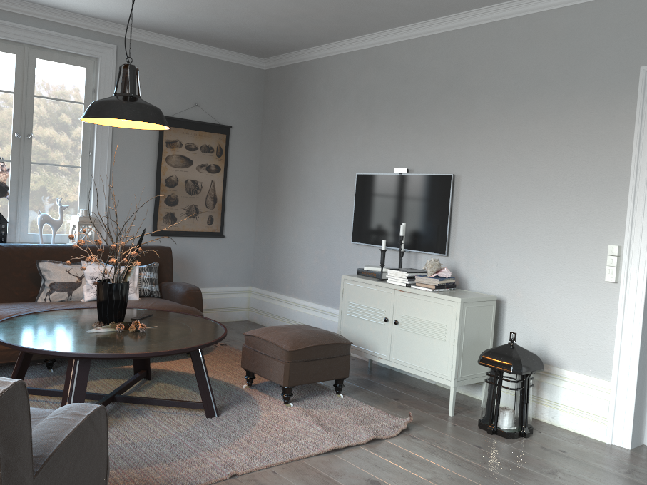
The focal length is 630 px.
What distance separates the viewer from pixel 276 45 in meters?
5.91

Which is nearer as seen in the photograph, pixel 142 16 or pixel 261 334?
pixel 261 334

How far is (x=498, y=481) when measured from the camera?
3.09 m

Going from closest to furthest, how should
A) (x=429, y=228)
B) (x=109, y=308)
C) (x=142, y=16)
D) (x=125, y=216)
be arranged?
(x=109, y=308)
(x=429, y=228)
(x=142, y=16)
(x=125, y=216)

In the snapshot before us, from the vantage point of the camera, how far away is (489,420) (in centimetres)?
377

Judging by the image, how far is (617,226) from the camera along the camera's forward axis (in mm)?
3729

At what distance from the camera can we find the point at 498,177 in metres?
4.37

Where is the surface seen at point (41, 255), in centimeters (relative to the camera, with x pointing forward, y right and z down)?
(482, -214, 10)

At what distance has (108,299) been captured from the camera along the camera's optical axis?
3.60 metres

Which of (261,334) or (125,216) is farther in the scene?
(125,216)

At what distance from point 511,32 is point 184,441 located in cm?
334

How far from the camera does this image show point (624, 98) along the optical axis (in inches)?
146

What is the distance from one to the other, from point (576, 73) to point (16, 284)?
4153mm

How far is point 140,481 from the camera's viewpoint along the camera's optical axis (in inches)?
111

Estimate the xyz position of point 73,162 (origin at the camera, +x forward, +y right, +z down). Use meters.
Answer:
(5.54, -2.18, -0.70)

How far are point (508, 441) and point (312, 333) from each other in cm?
137

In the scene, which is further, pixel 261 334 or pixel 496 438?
pixel 261 334

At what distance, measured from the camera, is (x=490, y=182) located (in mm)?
4430

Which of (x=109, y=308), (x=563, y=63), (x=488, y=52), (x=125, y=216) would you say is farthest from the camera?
(x=125, y=216)

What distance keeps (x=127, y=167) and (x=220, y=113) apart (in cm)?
112

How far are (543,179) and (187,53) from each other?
365cm

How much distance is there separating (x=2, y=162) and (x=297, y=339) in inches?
119

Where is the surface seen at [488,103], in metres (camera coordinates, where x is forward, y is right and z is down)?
(4.44, 1.17, -0.98)
